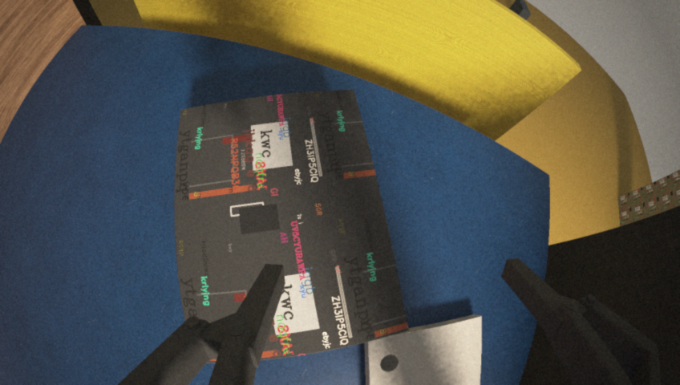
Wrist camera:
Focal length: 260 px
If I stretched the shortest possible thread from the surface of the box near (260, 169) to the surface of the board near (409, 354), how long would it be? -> 1.0 cm
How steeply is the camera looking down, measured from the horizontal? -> 70 degrees
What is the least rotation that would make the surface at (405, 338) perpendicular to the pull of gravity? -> 0 degrees
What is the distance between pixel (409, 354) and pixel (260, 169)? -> 22.5 cm
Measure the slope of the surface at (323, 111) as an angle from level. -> 0 degrees
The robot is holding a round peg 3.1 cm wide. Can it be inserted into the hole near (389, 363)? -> no
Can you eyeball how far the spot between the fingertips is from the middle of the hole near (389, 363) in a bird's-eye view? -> 10.0 cm
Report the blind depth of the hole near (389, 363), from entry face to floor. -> 1.5 cm
